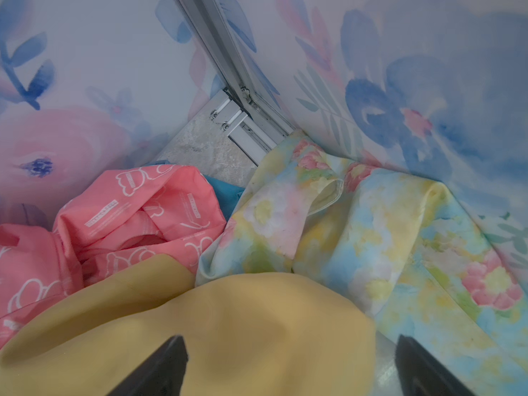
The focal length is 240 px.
- Q: how far are the fingertips from the cloth seen at [281, 340]?
Options: 1.9 inches | 3.8 inches
- 3.8 inches
